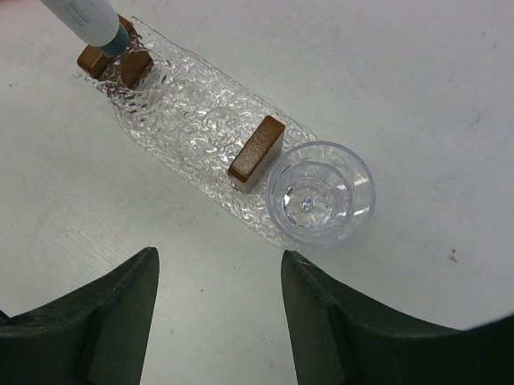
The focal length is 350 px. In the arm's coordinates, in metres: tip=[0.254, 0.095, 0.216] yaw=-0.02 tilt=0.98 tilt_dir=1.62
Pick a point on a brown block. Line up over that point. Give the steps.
Brown block: pixel (261, 148)
Spot straight below the gripper: (242, 253)
Offset right in the picture ≈ 0.019 m
Offset up in the picture ≈ 0.086 m
Picture right, in the arm's axes = (cos(yaw), sin(yaw)) = (cos(-0.02), sin(-0.02)) = (1.000, -0.020)
Picture up, in the arm's axes = (-sin(yaw), cos(yaw)) = (0.020, 1.000)
Move = offset right × picture right + offset up × picture up = 0.019 × (1.000, -0.020) + 0.086 × (0.020, 1.000) = (0.021, 0.086) m
Target = tip + move = (0.254, 0.095) + (0.021, 0.086) = (0.275, 0.181) m
Length of the move = √(0.021² + 0.086²) = 0.089 m
Lined up before moving (within 0.02 m)? 0.089 ≥ 0.02, so no
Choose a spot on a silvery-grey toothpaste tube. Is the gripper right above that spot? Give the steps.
Silvery-grey toothpaste tube: pixel (92, 18)
Spot straight below the gripper: (242, 253)
Offset right in the picture ≈ -0.093 m
Offset up in the picture ≈ 0.157 m
Picture right, in the arm's axes = (cos(yaw), sin(yaw)) = (cos(-0.02), sin(-0.02)) = (1.000, -0.020)
Picture up, in the arm's axes = (-sin(yaw), cos(yaw)) = (0.020, 1.000)
Move = offset right × picture right + offset up × picture up = -0.093 × (1.000, -0.020) + 0.157 × (0.020, 1.000) = (-0.090, 0.159) m
Target = tip + move = (0.254, 0.095) + (-0.090, 0.159) = (0.164, 0.254) m
Length of the move = √((-0.090)² + 0.159²) = 0.183 m
Lined up (within 0.02 m)? 0.183 ≥ 0.02, so no
